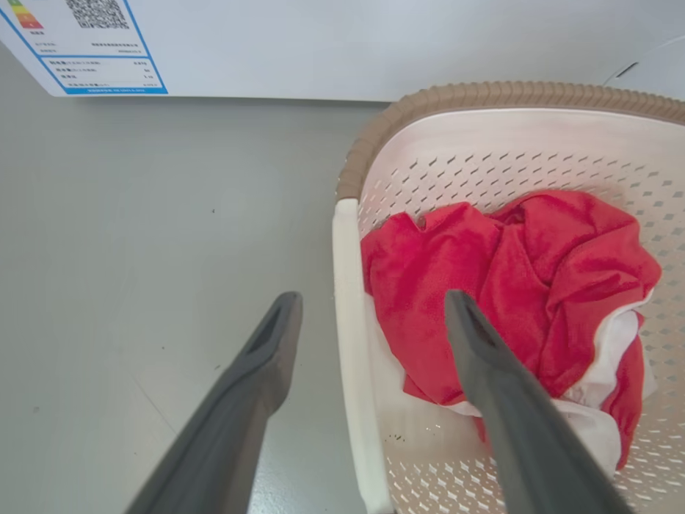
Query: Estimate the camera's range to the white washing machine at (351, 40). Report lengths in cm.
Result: About 26.0 cm
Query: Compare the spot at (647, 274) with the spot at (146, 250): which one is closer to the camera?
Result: The spot at (647, 274)
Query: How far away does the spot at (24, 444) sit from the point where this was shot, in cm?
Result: About 24.6 cm
